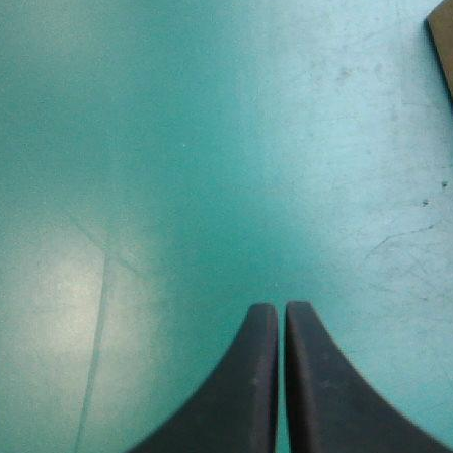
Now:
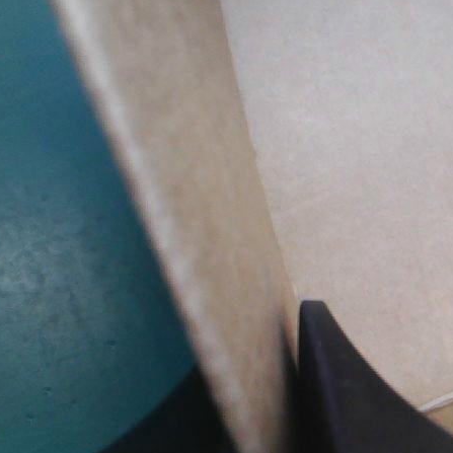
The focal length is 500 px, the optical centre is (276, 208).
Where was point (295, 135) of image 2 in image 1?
out of view
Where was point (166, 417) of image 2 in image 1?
on the gripper
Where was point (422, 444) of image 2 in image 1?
on the gripper
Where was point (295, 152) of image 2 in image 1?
out of view
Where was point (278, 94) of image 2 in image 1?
out of view
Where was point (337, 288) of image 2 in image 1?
out of view
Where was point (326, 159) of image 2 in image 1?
out of view
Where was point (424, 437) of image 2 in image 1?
on the gripper
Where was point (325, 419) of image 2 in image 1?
on the gripper
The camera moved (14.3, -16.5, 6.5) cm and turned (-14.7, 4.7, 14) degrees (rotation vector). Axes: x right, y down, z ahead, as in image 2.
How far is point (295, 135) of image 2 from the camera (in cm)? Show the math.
In image 1: out of view, so can't triangulate
Estimated depth ~ 17.7 cm
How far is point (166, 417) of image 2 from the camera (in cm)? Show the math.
In image 1: it moves with the camera, so can't triangulate
Estimated depth ~ 7.2 cm
